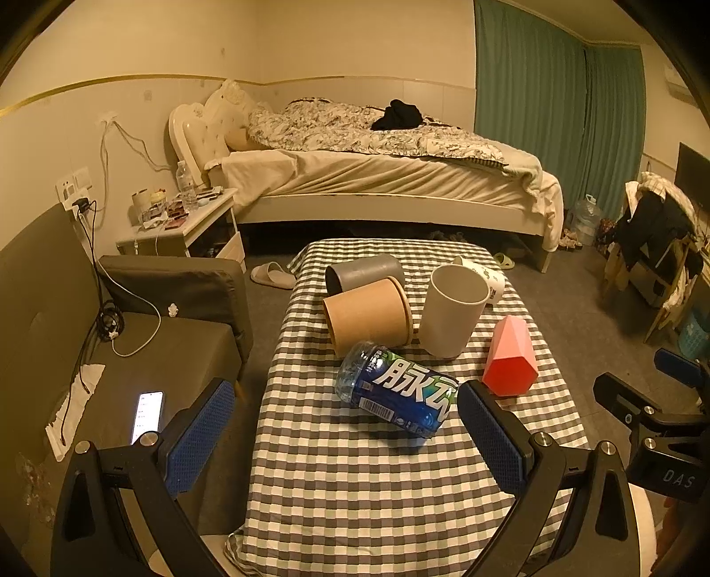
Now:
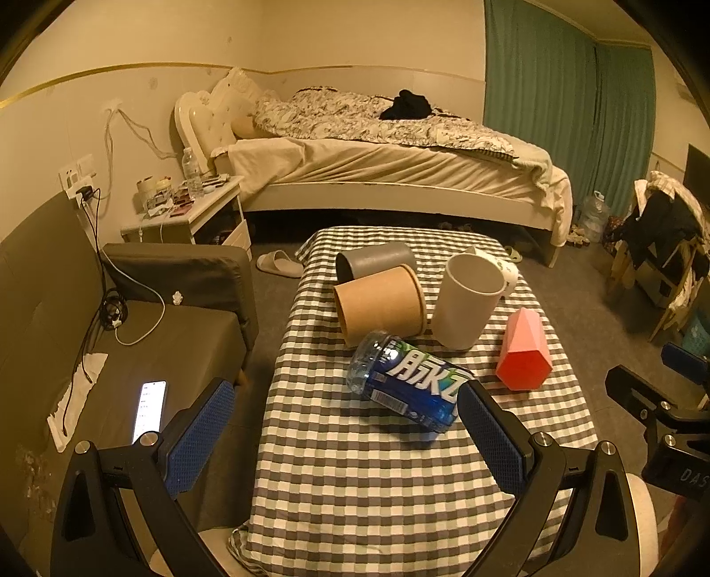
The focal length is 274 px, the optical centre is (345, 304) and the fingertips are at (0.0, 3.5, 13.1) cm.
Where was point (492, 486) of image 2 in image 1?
[481, 489]
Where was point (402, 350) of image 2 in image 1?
[388, 360]
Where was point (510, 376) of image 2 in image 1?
[496, 382]
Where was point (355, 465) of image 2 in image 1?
[345, 470]
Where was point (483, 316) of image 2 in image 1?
[469, 325]
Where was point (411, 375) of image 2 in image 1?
[396, 383]
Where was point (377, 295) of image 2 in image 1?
[364, 307]
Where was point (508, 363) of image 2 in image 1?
[493, 369]
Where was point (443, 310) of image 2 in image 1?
[429, 319]
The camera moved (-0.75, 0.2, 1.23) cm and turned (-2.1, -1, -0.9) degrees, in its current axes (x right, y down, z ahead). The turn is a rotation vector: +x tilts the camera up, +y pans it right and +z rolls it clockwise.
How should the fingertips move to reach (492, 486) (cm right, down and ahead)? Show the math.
Match in image 1: (481, 489)
Lens distortion: too large to triangulate
Estimated depth: about 19.0 cm
Right of the camera: about 14.1 cm
Down from the camera: about 17.5 cm
Offset = (right, down, depth) - fingertips = (14.1, 17.5, 19.0) - (0.0, 3.5, 13.1) = (14.1, 14.0, 5.9) cm
Would the fingertips close on that exact spot? no
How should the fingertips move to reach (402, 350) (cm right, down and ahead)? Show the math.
Match in image 1: (388, 360)
Lens distortion: too large to triangulate
Estimated depth: about 23.8 cm
Right of the camera: about 5.1 cm
Down from the camera: about 4.2 cm
Offset = (right, down, depth) - fingertips = (5.1, 4.2, 23.8) - (0.0, 3.5, 13.1) = (5.1, 0.7, 10.7) cm
Would the fingertips close on that exact spot? no
